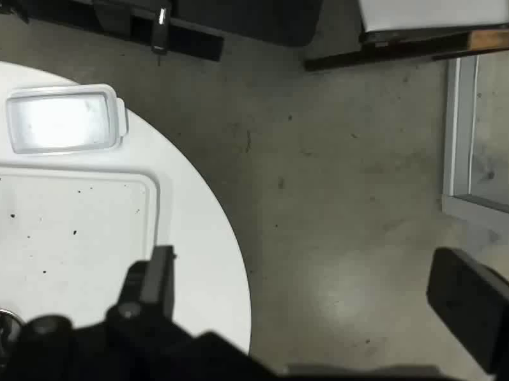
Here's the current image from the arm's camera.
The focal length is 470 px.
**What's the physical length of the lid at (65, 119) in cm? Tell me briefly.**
Probably 16.8 cm.

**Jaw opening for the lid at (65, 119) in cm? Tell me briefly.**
About 9.6 cm across.

